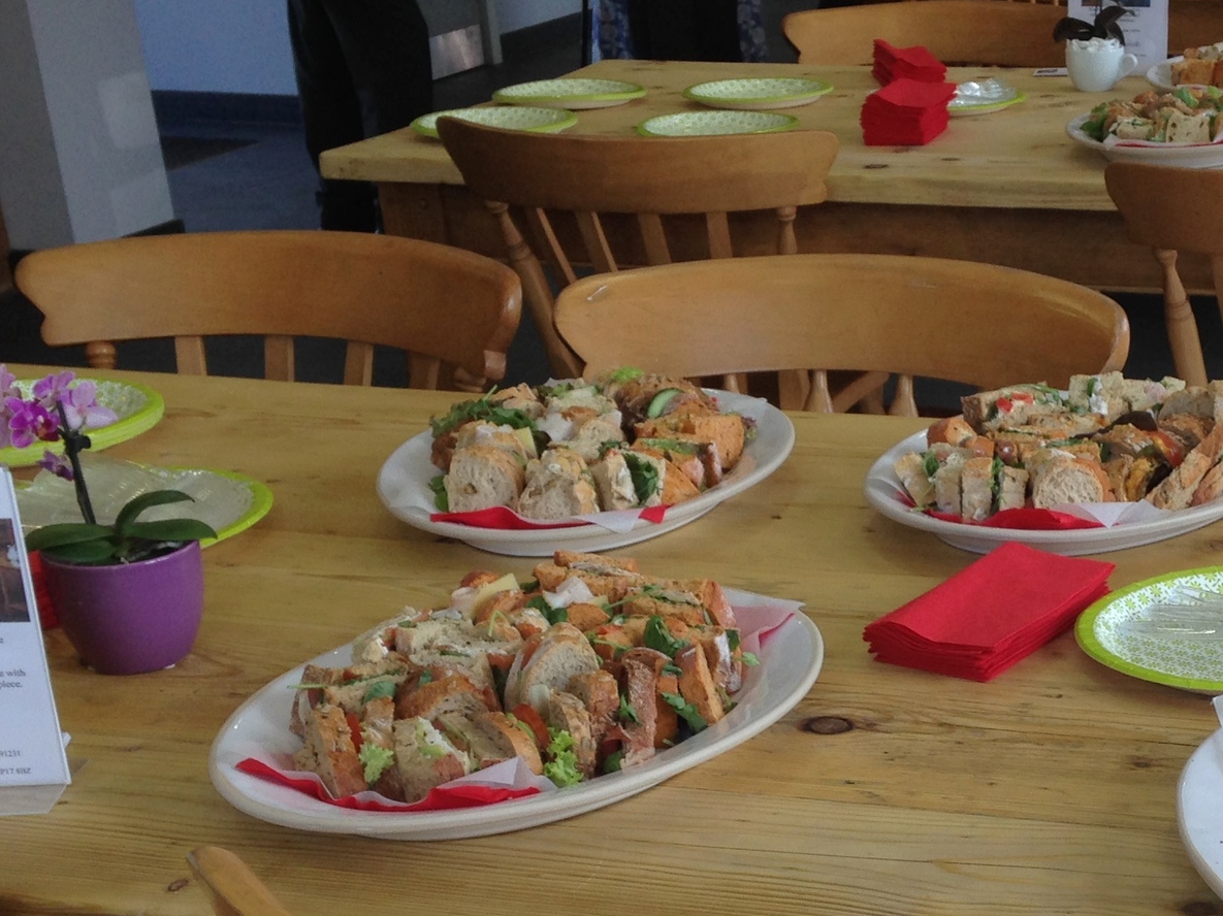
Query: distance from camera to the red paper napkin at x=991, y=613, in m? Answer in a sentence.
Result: The depth at the red paper napkin at x=991, y=613 is 1.94 m.
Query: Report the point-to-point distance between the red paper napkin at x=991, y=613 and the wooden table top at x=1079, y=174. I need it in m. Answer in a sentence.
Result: The red paper napkin at x=991, y=613 and the wooden table top at x=1079, y=174 sit about 1.26 m from each other.
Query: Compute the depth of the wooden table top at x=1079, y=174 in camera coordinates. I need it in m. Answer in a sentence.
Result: The image puts the wooden table top at x=1079, y=174 at a depth of 3.09 m.
